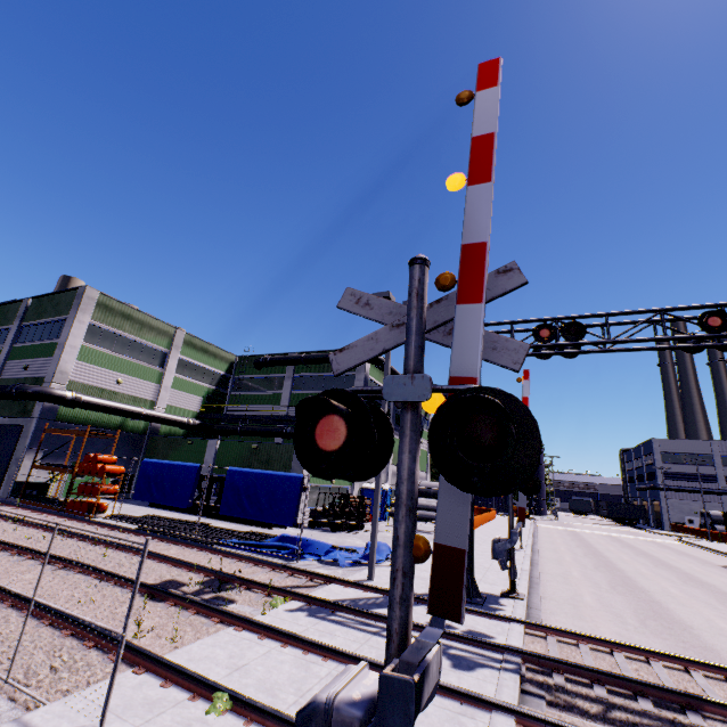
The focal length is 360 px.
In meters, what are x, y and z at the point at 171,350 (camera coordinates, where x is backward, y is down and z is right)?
(-33.49, -1.19, -17.66)

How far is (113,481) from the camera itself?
28.4 m

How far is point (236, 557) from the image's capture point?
1277 cm

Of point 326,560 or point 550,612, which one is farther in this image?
point 326,560

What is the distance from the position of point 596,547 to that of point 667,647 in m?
23.4

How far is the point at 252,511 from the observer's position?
49.5 feet

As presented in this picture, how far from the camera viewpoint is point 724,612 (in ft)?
43.6

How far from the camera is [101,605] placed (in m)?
7.81

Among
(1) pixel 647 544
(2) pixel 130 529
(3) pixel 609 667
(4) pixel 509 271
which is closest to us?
(4) pixel 509 271

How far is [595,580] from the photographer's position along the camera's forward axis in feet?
54.3

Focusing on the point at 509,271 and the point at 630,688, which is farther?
the point at 630,688

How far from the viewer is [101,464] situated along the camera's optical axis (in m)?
20.3

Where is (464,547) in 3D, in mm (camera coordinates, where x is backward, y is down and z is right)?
(-2590, 1308, 715)

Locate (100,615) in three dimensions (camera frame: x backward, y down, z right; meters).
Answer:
(-7.32, 5.08, -5.28)

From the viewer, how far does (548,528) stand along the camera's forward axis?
4304 centimetres

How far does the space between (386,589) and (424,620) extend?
1.91m

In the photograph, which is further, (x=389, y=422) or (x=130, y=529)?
(x=130, y=529)

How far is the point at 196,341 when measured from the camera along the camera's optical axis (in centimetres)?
3630

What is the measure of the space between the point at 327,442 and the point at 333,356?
40.0 inches

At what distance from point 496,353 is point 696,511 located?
81.7 metres

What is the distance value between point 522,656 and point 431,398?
24.6ft

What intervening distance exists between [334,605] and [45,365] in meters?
29.0

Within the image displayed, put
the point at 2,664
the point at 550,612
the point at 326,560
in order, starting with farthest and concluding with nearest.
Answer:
1. the point at 326,560
2. the point at 550,612
3. the point at 2,664
